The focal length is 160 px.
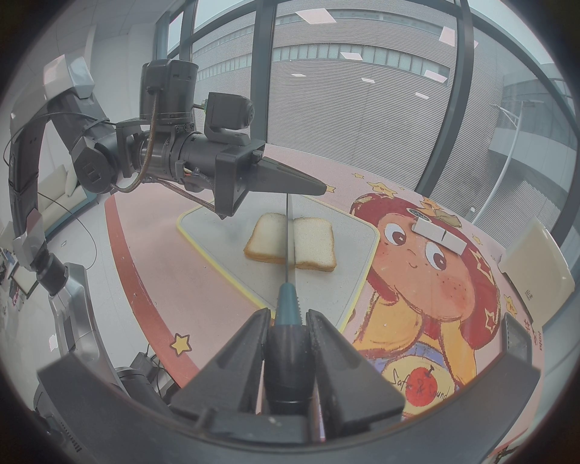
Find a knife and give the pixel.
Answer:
(288, 301)

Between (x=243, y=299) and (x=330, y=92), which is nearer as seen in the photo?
(x=243, y=299)

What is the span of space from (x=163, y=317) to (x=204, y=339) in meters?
0.047

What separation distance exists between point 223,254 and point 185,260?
0.149 feet

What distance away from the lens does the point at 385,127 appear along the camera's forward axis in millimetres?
849

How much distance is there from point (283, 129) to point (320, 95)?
452mm

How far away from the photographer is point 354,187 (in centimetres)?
34.4

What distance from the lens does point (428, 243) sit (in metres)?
0.219

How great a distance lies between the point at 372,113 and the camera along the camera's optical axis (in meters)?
0.843

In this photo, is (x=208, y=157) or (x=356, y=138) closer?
(x=208, y=157)

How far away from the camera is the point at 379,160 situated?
39.38 inches

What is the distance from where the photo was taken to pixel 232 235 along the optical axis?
0.636 feet

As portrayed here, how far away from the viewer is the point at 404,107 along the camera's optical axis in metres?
0.699

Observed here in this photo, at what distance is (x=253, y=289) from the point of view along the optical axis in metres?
0.144

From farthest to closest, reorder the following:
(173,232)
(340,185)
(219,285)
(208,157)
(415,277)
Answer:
1. (340,185)
2. (173,232)
3. (415,277)
4. (219,285)
5. (208,157)

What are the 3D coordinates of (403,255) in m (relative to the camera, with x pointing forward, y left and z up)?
(0.196, -0.165, -0.033)

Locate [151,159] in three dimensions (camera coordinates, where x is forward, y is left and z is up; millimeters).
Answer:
(116, 136, 72)

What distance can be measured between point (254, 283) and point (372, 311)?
12.1 centimetres
